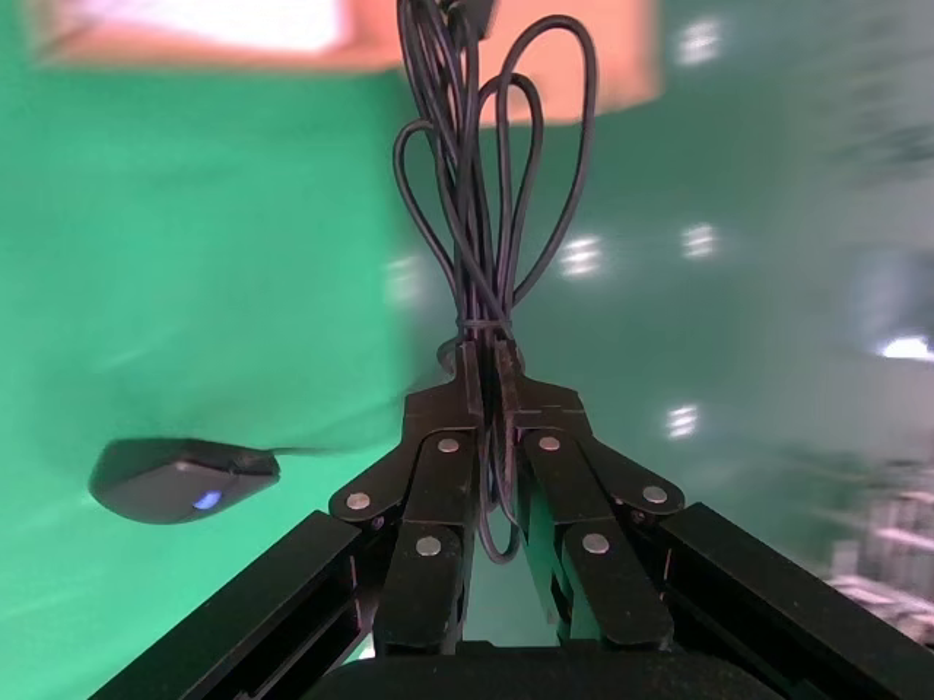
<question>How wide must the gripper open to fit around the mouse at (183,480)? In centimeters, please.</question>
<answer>Approx. 4.7 centimeters</answer>
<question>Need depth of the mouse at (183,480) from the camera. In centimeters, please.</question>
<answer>Approx. 35.7 centimeters</answer>
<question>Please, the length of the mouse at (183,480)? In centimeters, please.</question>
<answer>Approx. 10.6 centimeters</answer>
